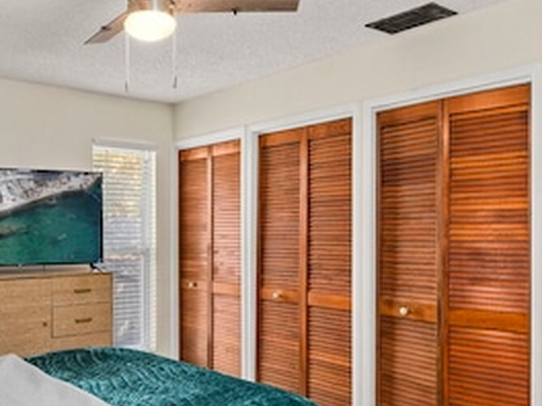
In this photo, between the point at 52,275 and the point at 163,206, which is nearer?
the point at 52,275

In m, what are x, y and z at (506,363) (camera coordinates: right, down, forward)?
(1.15, 0.80, 3.16)

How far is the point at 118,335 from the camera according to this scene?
5.05 m

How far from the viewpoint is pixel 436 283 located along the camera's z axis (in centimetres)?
344

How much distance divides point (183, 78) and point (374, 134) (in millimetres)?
1519

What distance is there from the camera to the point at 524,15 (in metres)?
3.12

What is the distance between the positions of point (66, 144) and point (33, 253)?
0.93 m

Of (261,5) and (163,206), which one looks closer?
(261,5)

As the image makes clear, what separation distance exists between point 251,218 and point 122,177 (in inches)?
49.4

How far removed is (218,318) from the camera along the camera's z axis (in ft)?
16.1

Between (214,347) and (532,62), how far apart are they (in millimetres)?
3074

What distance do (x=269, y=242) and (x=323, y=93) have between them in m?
1.13

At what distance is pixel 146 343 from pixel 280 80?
2450mm

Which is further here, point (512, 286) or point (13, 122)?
point (13, 122)

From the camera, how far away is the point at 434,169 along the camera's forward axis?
3.49m

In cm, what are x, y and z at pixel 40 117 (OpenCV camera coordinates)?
(-174, -63, 457)

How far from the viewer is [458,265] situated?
11.0 feet

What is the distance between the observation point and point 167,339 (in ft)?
17.3

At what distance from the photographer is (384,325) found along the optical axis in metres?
3.73

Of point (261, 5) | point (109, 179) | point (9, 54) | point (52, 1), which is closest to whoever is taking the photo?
point (261, 5)

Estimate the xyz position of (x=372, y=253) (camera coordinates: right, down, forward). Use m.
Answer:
(0.59, 0.30, 3.75)

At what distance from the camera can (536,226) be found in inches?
119

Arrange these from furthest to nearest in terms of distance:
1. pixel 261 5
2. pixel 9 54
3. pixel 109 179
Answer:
1. pixel 109 179
2. pixel 9 54
3. pixel 261 5
